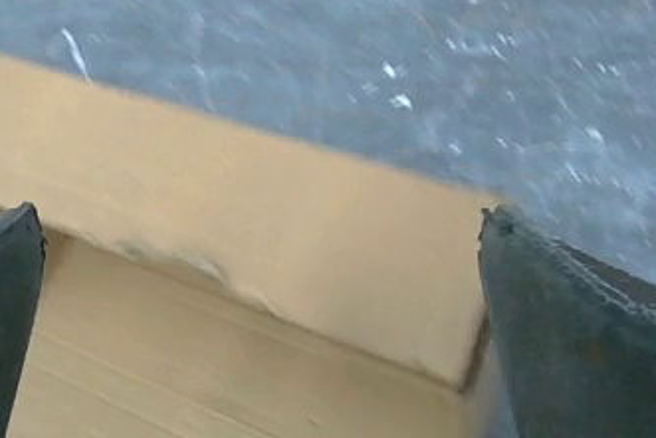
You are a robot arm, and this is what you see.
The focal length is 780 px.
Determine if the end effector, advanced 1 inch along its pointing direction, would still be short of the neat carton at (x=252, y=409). yep
